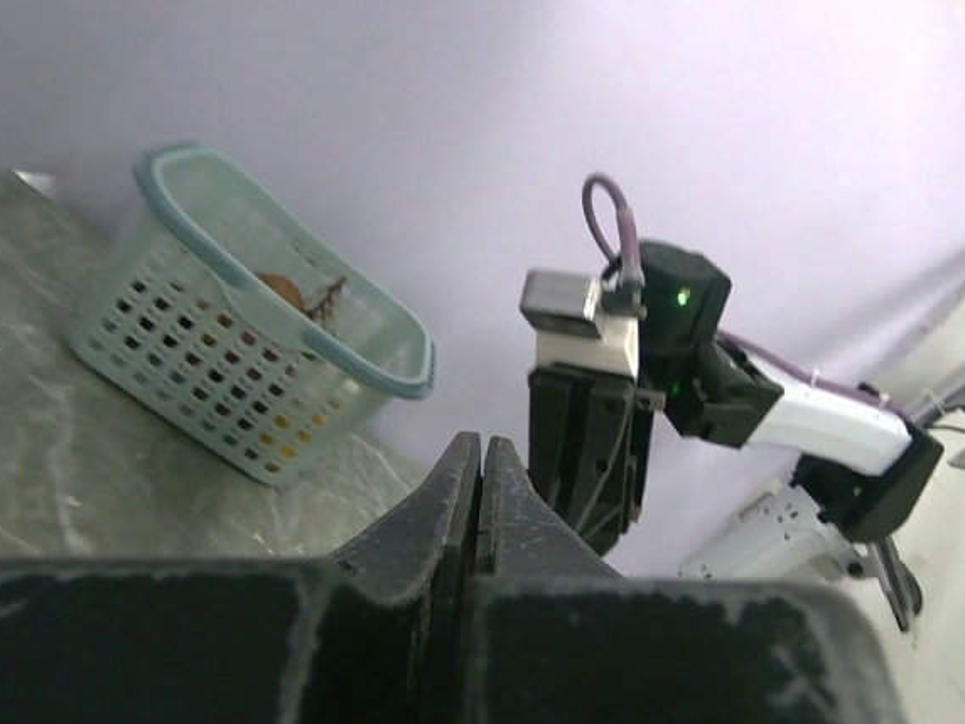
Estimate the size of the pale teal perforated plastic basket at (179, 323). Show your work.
Physical span: about 23.6 cm
Edge pixels: (125, 234), (357, 428)
Span in pixels = sqrt((357 - 125)^2 + (428 - 234)^2) = 302 px
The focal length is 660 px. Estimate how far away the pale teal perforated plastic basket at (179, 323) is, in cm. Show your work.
Depth = focal length * physical span / span in pixels = 660 * 23.6 / 302 = 51.6 cm
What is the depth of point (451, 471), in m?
0.12
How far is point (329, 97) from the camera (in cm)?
71.6
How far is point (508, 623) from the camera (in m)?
0.03
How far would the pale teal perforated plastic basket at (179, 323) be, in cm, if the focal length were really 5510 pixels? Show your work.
Depth = focal length * physical span / span in pixels = 5510 * 23.6 / 302 = 430.6 cm
